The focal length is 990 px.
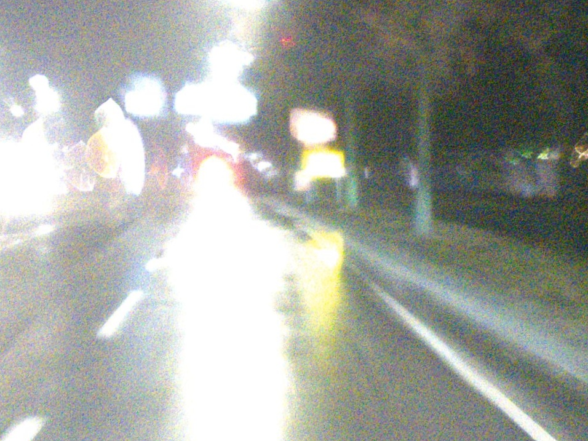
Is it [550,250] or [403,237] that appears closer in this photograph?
[550,250]

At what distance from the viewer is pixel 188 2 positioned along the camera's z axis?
236 ft

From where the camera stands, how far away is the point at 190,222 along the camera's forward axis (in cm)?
7378

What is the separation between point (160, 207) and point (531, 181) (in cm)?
2966

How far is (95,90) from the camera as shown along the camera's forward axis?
72129 millimetres

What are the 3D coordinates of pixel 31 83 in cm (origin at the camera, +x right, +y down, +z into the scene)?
(-880, -436, 3286)

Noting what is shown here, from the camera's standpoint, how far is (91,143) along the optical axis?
72.7 meters

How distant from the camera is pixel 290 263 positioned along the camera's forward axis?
1338 inches

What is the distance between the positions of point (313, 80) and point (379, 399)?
93.7ft

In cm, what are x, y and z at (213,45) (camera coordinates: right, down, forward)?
(-596, -1235, 7276)

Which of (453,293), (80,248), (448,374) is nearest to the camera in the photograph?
(448,374)

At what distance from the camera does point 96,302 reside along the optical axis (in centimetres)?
1095

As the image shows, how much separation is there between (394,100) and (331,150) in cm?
269

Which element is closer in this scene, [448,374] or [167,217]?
[448,374]

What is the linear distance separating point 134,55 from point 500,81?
126ft

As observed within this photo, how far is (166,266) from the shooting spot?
241ft

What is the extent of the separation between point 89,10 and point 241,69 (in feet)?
38.7

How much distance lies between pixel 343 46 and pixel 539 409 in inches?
1095

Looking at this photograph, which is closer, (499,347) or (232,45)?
(499,347)

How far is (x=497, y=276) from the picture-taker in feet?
41.1

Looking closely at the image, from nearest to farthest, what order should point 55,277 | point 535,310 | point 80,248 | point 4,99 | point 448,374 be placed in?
point 448,374 < point 535,310 < point 55,277 < point 80,248 < point 4,99

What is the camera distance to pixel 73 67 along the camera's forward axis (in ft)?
235

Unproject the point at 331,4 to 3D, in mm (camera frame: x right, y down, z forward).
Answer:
(1137, -6317, 30273)
